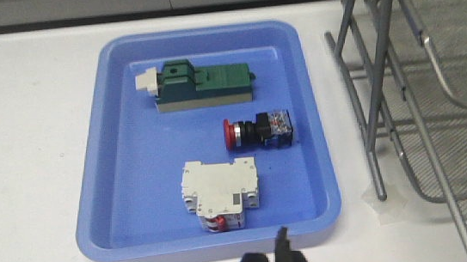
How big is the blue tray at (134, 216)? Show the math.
Real span ~ 25.8 cm
Edges: (86, 157), (321, 132)
Span in the image = sqrt((321 - 86)**2 + (157 - 132)**2) = 236 px
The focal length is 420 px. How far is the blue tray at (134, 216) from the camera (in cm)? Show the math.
Distance = focal length * real span / span in the image = 420 * 25.8 / 236 = 45.9 cm
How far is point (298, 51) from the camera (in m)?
0.54
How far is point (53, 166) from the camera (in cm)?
49.2
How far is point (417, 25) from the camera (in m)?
0.32
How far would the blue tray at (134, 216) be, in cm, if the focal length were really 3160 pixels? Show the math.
Distance = focal length * real span / span in the image = 3160 * 25.8 / 236 = 345.5 cm
